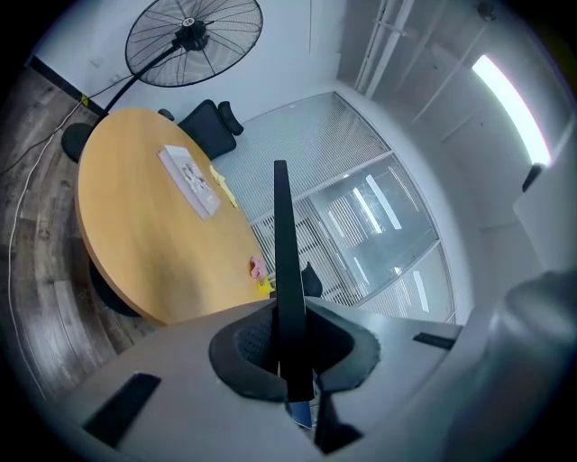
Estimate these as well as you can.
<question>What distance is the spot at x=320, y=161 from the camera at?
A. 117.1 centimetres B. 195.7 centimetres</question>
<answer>A</answer>
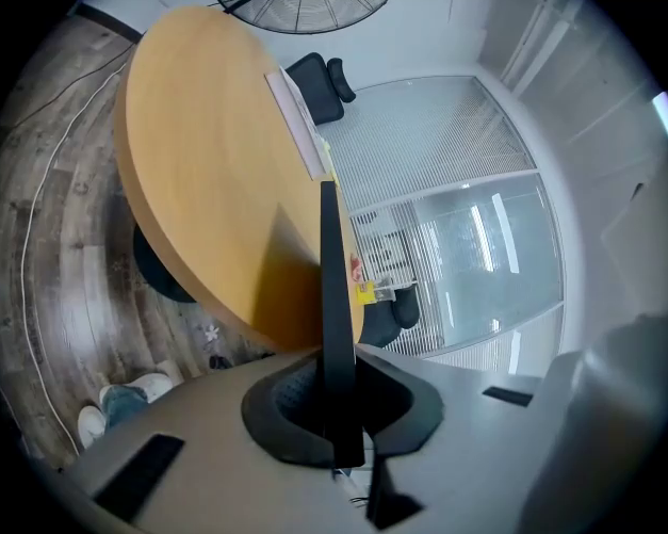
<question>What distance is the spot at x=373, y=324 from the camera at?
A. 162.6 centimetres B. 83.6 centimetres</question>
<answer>B</answer>
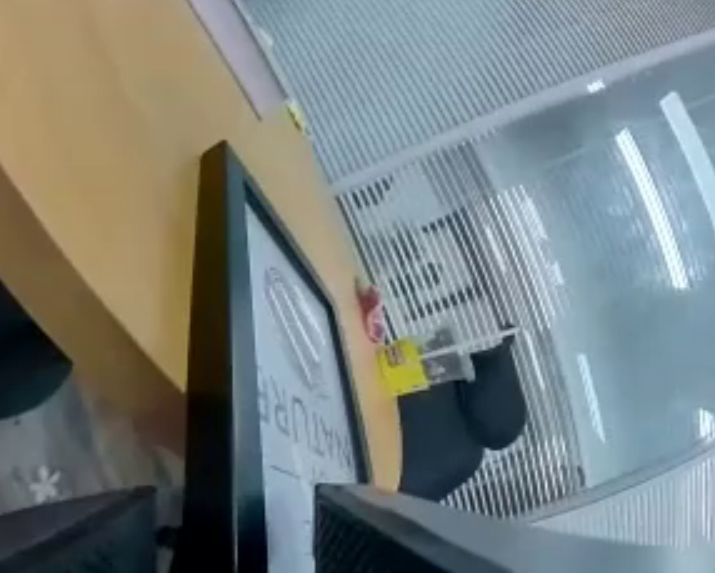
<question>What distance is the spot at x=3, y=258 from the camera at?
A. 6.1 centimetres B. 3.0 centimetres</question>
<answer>A</answer>
